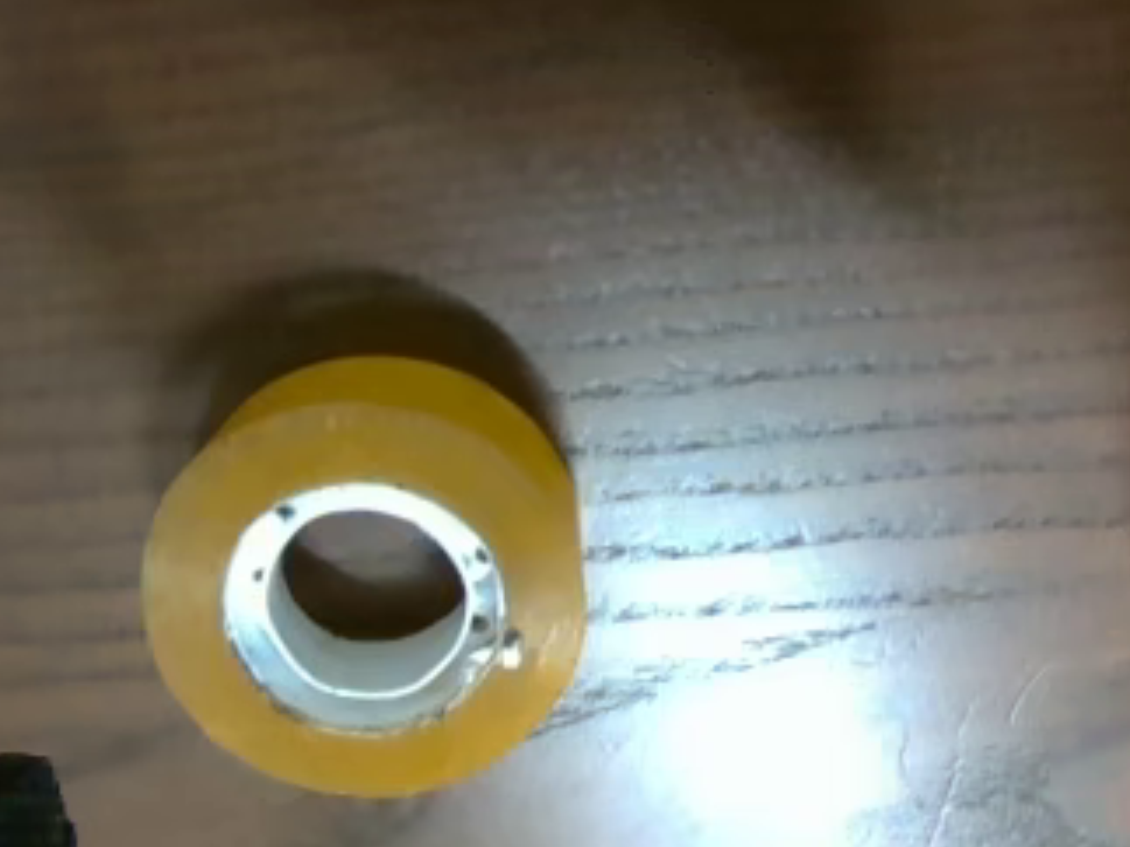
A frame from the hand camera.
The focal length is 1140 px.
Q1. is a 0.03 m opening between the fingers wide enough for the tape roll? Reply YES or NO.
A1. NO.

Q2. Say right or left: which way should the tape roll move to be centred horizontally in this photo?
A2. right

